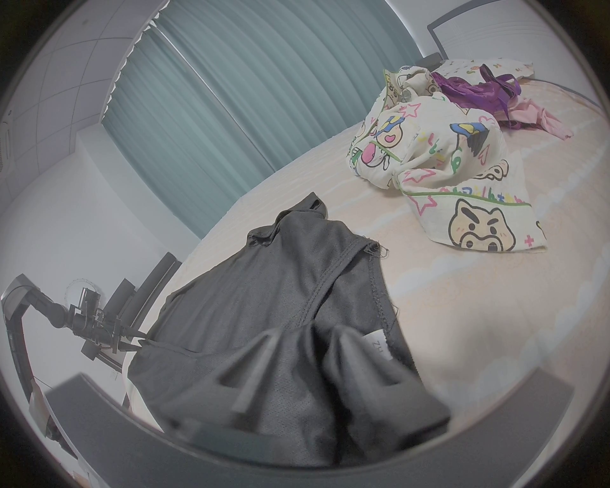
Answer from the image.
Between point x=440, y=343 and point x=238, y=327, the lens is nearest to point x=440, y=343.
Of point x=185, y=283 and point x=395, y=297, the one sitting further away is point x=185, y=283.
In camera coordinates, point x=219, y=340 has a depth of 6 inches.
